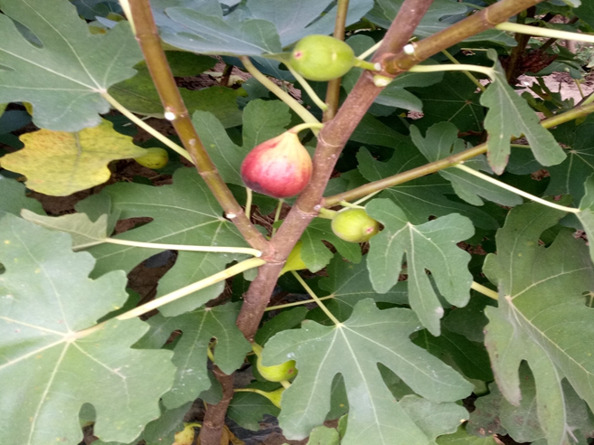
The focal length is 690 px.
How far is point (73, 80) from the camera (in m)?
0.460
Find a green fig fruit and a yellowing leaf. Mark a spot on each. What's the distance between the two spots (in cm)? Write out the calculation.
Green fig fruit: at (322, 58), depth ≈ 37.8 cm
Yellowing leaf: at (69, 157), depth ≈ 49.8 cm
Offset across the image ≈ 19.0 cm
Depth offset = 49.8 - 37.8 = 12.0 cm
Distance = sqrt(offset across the image^2 + depth offset^2) = sqrt(19.0^2 + 12.0^2) = 22.5 cm
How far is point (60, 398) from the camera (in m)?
0.432
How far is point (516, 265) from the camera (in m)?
0.538
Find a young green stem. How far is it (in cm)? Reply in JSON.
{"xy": [343, 17], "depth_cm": 45.6}
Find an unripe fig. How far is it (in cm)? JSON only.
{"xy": [278, 166], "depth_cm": 43.3}
